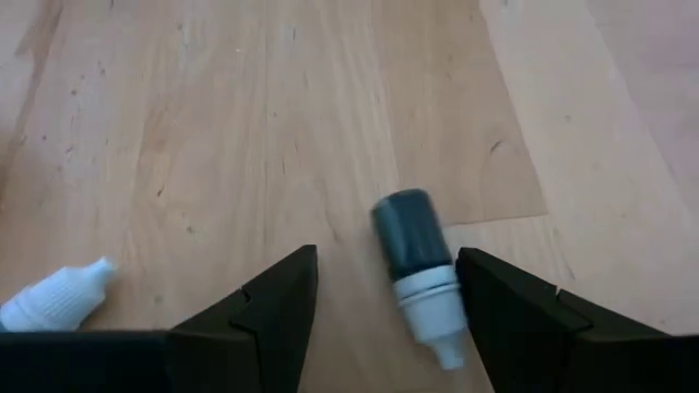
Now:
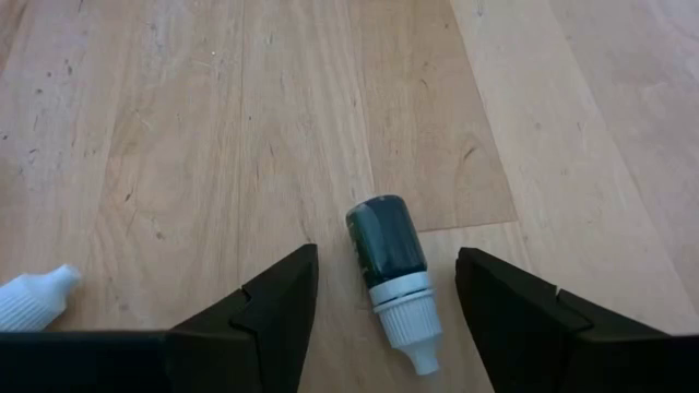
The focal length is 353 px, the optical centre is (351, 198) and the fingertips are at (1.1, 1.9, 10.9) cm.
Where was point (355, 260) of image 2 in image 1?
[379, 254]
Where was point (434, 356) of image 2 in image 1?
[458, 351]
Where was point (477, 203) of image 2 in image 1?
[504, 196]
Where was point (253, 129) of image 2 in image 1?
[278, 125]
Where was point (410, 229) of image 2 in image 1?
[433, 224]
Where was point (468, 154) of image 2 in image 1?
[494, 147]
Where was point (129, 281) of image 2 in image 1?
[162, 273]
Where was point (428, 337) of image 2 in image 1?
[451, 332]
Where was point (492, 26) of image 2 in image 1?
[518, 17]
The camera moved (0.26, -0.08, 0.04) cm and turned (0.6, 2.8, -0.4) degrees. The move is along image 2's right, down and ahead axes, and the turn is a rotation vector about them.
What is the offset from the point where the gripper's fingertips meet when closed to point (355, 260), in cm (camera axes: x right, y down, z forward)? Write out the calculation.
Same point in image 1: (379, 254)
Lens distortion: small
With the camera's turn undone = (379, 254) rotated by (-0.6, -2.8, 0.4) degrees = (361, 258)
Parallax in x = 361 - 355 = 6 px, too small to triangulate
Depth: about 11.2 cm
Right of the camera = (x - centre x) * depth / focal length = (355 - 351) * 11.2 / 353 = 0.1 cm
Down from the camera = (y - centre y) * depth / focal length = (260 - 198) * 11.2 / 353 = 2.0 cm
Offset = (right, down, depth) - fingertips = (0.1, 2.0, 11.2) - (1.1, 1.9, 10.9) = (-1.0, 0.1, 0.3) cm
Would the fingertips close on that exact spot? yes
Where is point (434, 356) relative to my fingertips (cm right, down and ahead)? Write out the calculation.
Same point in image 1: (458, 351)
Lens distortion: small
With the camera's turn undone = (458, 351) rotated by (-0.6, -2.8, 0.4) degrees = (439, 354)
Parallax in x = 439 - 434 = 5 px, too small to triangulate
Depth: about 9.2 cm
Right of the camera = (x - centre x) * depth / focal length = (434 - 351) * 9.2 / 353 = 2.2 cm
Down from the camera = (y - centre y) * depth / focal length = (356 - 198) * 9.2 / 353 = 4.1 cm
Offset = (right, down, depth) - fingertips = (2.2, 4.1, 9.2) - (1.1, 1.9, 10.9) = (1.1, 2.2, -1.7) cm
Would the fingertips close on that exact spot? maybe
